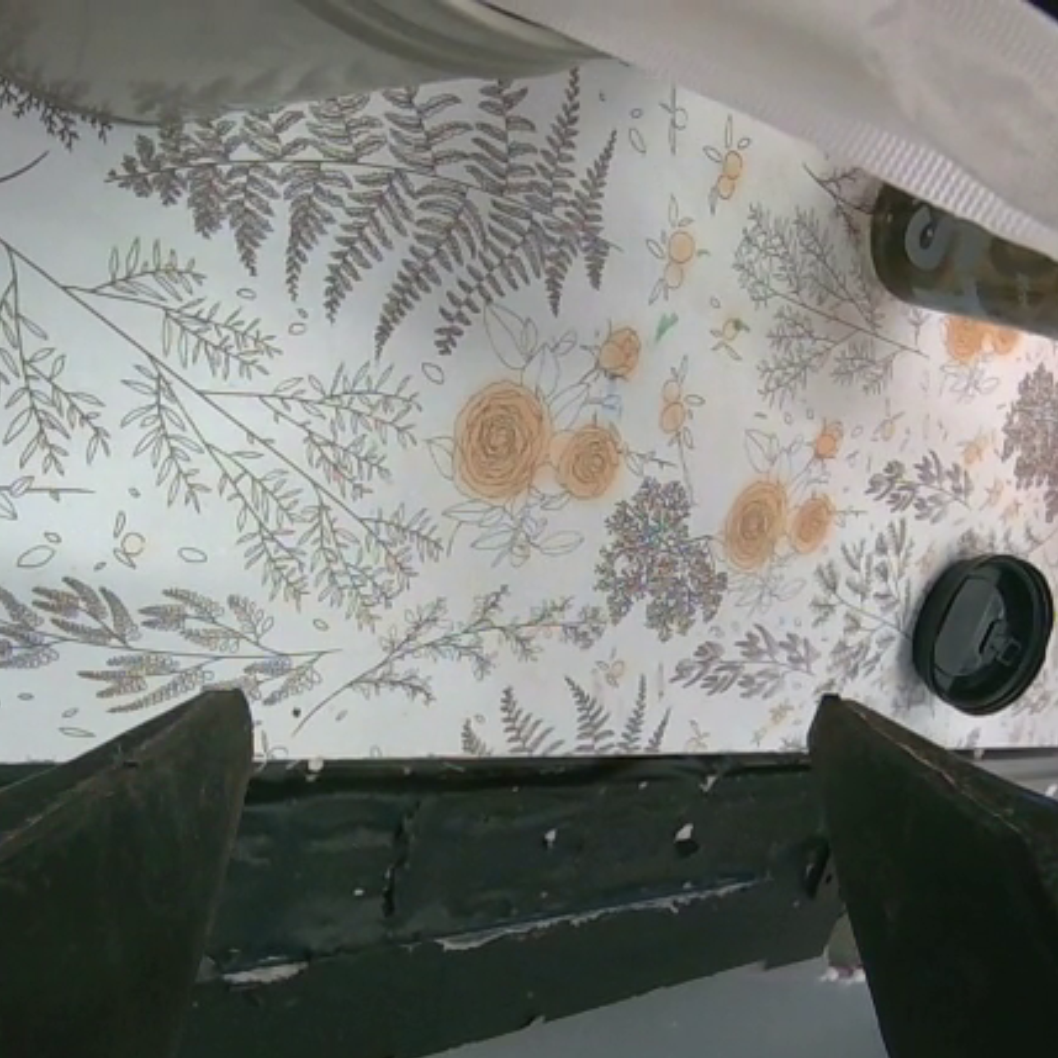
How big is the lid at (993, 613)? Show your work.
True size ≈ 9.0 cm
Edges: (949, 702), (1020, 560)
Size in pixels = √((1020 − 949)² + (702 − 560)²) = 159 px
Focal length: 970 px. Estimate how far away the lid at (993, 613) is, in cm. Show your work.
Distance from the camera = focal length × true size / size in pixels = 970 × 9.0 / 159 = 54.9 cm
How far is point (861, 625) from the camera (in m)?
0.506
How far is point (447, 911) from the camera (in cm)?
37.7
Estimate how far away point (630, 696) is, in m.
0.403
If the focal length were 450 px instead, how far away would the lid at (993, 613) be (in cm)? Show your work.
Distance from the camera = focal length × true size / size in pixels = 450 × 9.0 / 159 = 25.5 cm
